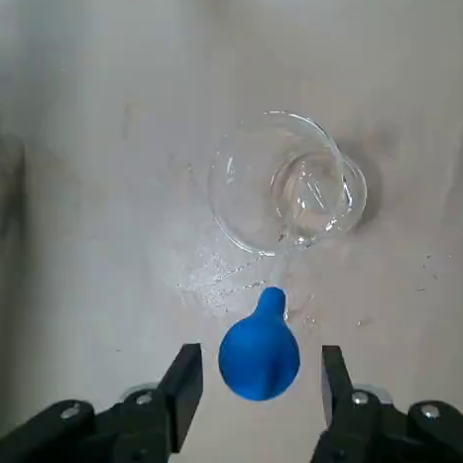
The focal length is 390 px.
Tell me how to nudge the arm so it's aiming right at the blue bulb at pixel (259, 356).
1 millimeter to the left, 6 millimeters up
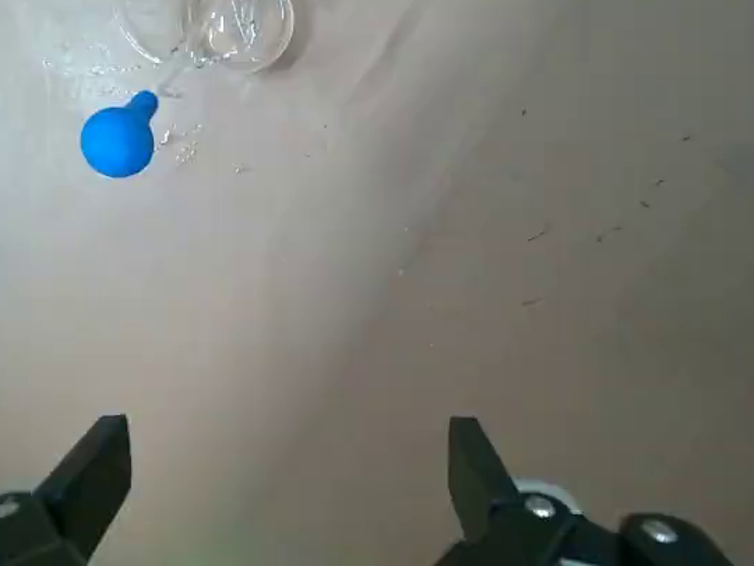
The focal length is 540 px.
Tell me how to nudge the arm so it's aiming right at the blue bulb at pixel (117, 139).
89 millimeters to the left, 87 millimeters up
